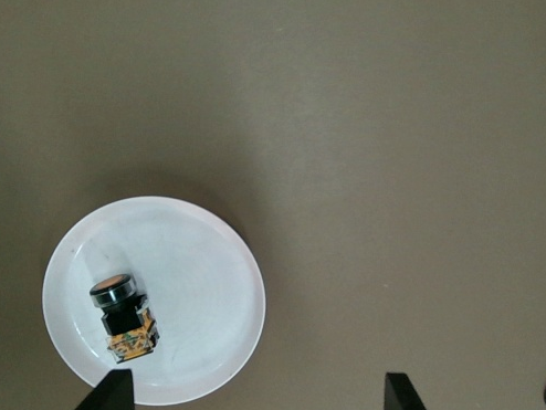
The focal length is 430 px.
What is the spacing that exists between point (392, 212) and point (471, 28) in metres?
0.168

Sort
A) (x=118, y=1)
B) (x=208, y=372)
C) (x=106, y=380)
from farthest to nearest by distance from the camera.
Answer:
(x=208, y=372) → (x=118, y=1) → (x=106, y=380)

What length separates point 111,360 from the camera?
377mm

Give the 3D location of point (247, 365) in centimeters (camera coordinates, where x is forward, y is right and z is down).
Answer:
(38.6, -2.4, 14.7)

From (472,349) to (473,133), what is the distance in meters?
0.203

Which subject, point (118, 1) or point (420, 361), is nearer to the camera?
point (118, 1)

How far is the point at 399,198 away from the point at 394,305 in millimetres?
99

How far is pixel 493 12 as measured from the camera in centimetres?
35.8

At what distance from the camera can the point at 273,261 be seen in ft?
1.233

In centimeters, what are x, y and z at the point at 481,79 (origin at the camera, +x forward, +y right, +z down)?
(36.4, 17.9, -10.8)

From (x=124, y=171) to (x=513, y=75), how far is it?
34.1 cm

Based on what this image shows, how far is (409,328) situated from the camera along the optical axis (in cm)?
38.7

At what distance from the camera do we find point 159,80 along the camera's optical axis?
35.5cm

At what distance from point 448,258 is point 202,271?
22.1 cm

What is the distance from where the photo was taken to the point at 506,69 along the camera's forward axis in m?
0.363

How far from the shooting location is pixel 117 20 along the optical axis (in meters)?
0.349

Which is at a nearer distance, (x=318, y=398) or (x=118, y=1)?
(x=118, y=1)

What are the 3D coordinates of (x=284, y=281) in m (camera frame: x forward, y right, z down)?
(0.378, 0.010, 0.068)

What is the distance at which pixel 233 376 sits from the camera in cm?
38.7

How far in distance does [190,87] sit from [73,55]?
9.4 cm

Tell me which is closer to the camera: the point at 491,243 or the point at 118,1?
the point at 118,1

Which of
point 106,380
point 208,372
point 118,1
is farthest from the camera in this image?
point 208,372

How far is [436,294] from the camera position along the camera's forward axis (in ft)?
1.260
